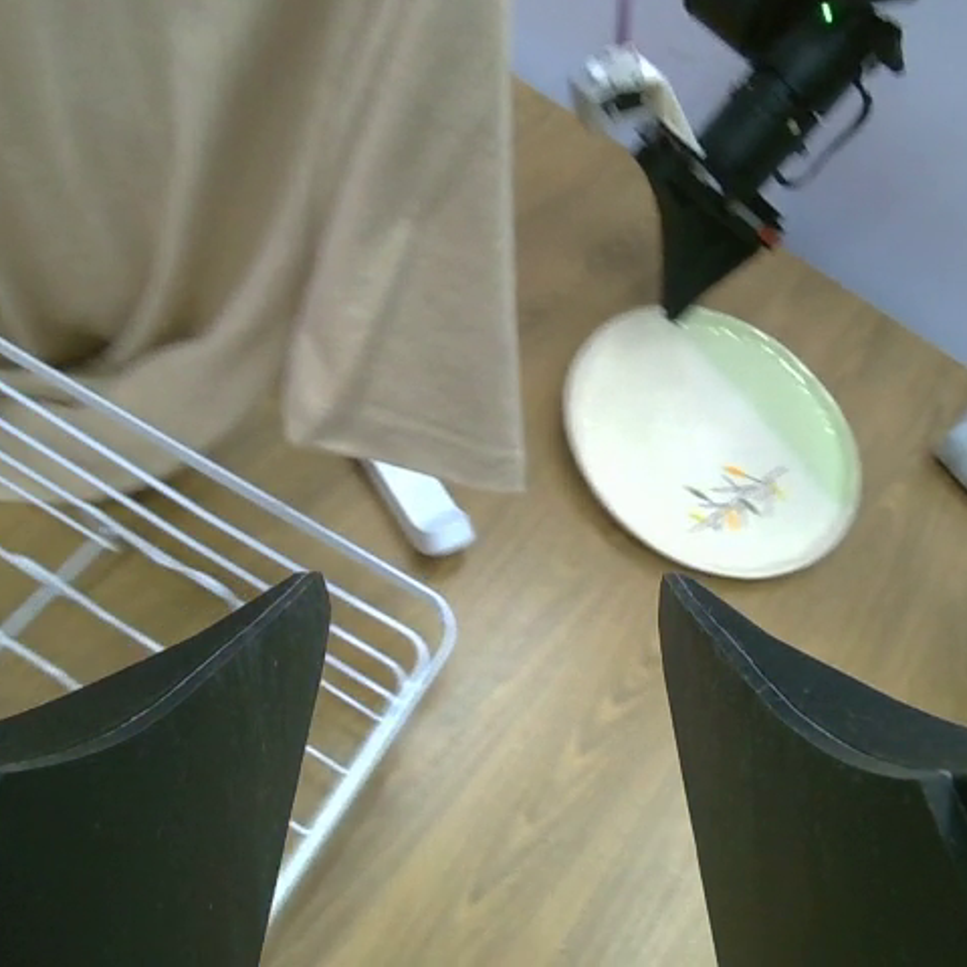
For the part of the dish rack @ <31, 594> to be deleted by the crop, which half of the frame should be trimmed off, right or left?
left
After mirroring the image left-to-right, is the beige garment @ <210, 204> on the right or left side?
right
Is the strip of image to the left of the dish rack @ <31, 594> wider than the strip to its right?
no
